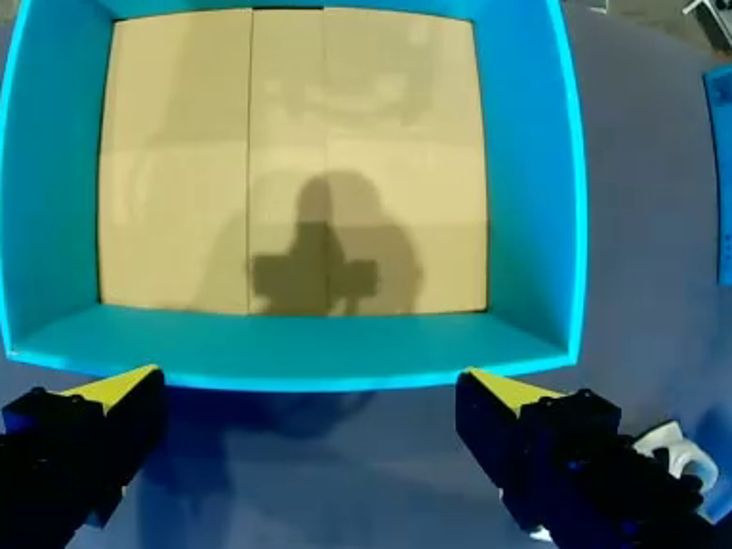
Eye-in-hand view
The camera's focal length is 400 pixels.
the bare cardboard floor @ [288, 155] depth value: 32.4 centimetres
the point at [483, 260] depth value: 35.9 centimetres
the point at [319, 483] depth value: 37.2 centimetres
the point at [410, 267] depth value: 34.9 centimetres
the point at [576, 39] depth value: 35.1 centimetres
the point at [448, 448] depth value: 38.5 centimetres
